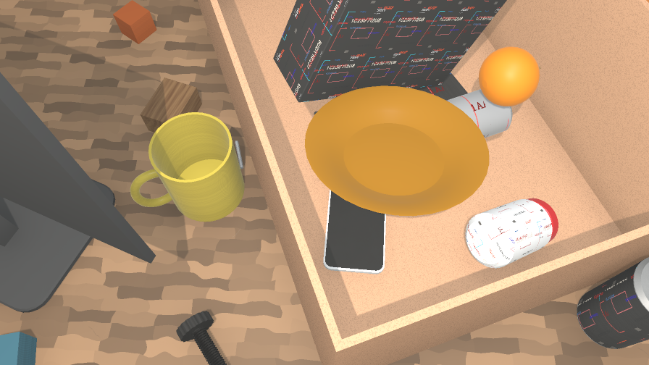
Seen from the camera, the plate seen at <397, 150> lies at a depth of 49cm.
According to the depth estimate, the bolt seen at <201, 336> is 52cm from the camera.
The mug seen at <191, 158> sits 63cm from the camera.
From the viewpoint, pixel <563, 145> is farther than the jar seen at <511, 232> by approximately 15cm.
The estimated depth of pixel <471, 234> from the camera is 54cm.
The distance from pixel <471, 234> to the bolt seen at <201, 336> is 31cm.
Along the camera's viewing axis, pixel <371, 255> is 58cm out.
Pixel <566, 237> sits 60cm from the camera.
